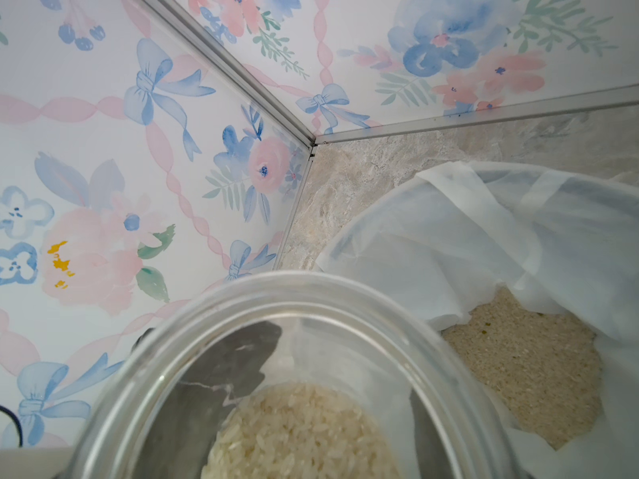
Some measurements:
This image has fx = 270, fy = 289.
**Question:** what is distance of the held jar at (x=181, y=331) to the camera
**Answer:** approx. 6.4 cm

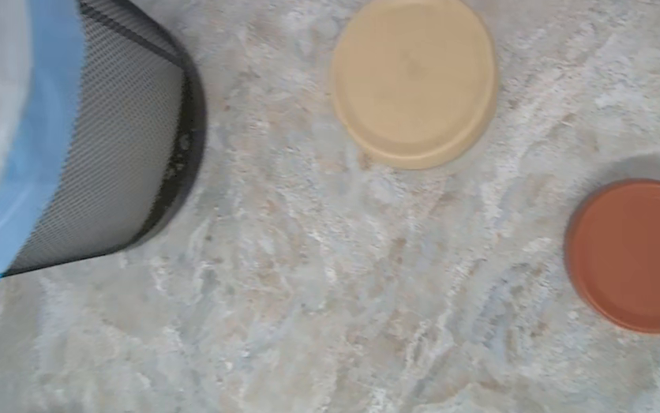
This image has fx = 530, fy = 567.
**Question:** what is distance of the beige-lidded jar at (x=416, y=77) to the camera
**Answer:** approx. 25.3 cm

